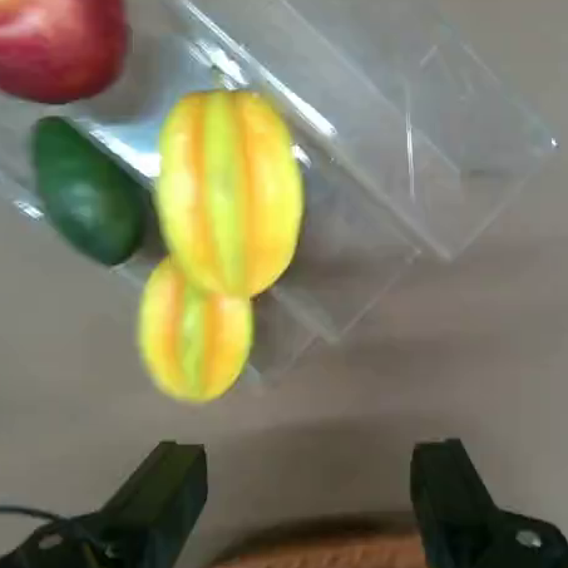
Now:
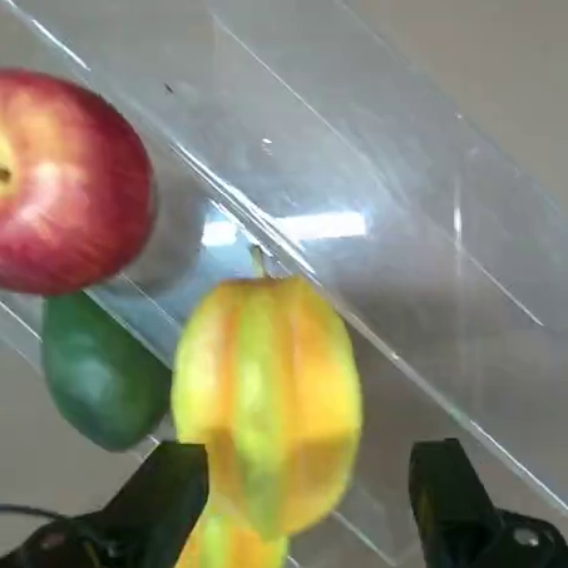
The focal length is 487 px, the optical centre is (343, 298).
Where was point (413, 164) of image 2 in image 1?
[352, 31]
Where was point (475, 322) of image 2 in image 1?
[407, 173]
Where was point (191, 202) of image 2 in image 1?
[155, 64]
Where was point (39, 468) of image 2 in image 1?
[33, 309]
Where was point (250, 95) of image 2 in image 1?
out of view
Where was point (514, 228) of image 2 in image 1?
[439, 90]
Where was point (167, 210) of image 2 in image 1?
[134, 71]
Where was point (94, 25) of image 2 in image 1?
out of view
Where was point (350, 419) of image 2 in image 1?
[294, 201]
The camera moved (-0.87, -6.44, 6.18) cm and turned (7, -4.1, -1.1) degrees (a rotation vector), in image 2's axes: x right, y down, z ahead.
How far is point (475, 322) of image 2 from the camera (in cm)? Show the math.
Same point in image 1: (407, 173)
Lens distortion: small
With the camera's turn undone = (407, 173) rotated by (-7, 4.1, 1.1) degrees = (443, 235)
Shift in y = 235 − 322 = -87 px
Pixels from centre = 235 − 298 = -63 px
Depth = (focal length × move down − pixels from centre × move ahead) / shift = (487 × (-6.44) − (-63) × 6.18) / (-87) = (-3136.28 − (-389.34)) / (-87) = -2746.94 / (-87) = 31.6 cm
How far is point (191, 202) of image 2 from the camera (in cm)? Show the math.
Same point in image 1: (155, 64)
Lens distortion: small
With the camera's turn undone = (155, 64) rotated by (-7, 4.1, 1.1) degrees = (206, 135)
Shift in y = 135 − 202 = -67 px
Pixels from centre = 135 − 298 = -163 px
Depth = (focal length × move down − pixels from centre × move ahead) / shift = (487 × (-6.44) − (-163) × 6.18) / (-67) = (-3136.28 − (-1007.34)) / (-67) = -2128.94 / (-67) = 31.8 cm
